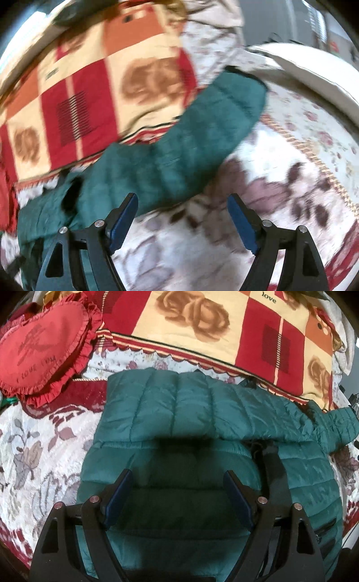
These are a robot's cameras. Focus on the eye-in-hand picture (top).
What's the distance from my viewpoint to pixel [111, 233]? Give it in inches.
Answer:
Roughly 2.4 in
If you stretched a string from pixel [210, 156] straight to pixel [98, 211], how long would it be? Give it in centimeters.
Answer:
Roughly 18.3 cm
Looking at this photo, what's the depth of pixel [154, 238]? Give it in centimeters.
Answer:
Roughly 16.8 cm
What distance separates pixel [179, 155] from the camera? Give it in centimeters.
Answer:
Roughly 24.3 cm
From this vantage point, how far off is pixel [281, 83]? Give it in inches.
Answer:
Roughly 8.1 in
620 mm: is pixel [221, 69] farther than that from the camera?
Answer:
No
